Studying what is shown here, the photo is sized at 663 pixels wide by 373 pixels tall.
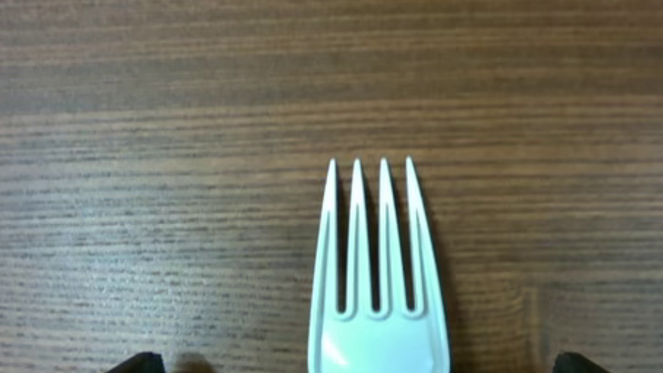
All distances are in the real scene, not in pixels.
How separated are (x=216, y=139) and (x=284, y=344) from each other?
5.4 cm

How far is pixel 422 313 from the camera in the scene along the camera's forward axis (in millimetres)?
102

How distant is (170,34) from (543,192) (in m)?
0.108

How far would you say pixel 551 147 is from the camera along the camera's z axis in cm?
11.6

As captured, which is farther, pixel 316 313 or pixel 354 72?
pixel 354 72

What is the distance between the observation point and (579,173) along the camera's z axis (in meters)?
0.113

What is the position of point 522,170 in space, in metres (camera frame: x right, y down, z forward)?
(0.047, -0.004, 0.115)

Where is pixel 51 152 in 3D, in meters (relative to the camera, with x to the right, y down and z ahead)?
(-0.072, -0.009, 0.128)

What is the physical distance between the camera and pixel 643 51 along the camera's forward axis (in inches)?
4.79

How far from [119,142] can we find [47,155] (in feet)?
0.062

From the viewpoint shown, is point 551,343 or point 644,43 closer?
point 551,343

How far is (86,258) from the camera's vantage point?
118mm

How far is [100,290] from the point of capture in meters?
0.115

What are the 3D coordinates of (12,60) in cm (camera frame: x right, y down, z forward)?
(-8.8, -3.5, 13.8)

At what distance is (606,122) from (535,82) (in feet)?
0.067

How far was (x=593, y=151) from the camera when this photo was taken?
0.376 ft

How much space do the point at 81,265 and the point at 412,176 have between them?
83 mm

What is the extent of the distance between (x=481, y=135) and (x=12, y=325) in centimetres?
12.2

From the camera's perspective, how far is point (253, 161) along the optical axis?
12.2cm

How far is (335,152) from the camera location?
121 millimetres

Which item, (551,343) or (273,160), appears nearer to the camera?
(551,343)
